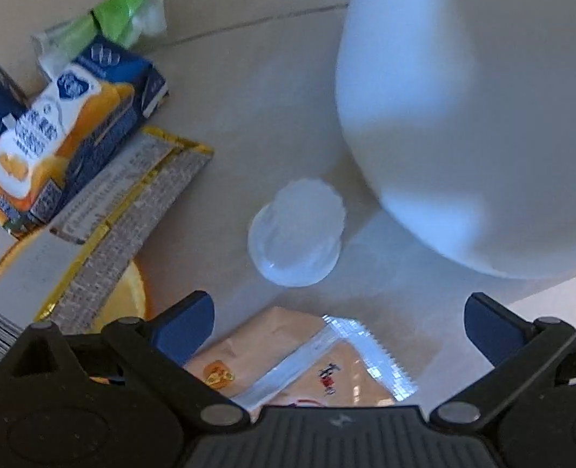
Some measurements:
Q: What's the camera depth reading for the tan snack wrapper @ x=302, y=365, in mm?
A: Its depth is about 165 mm.
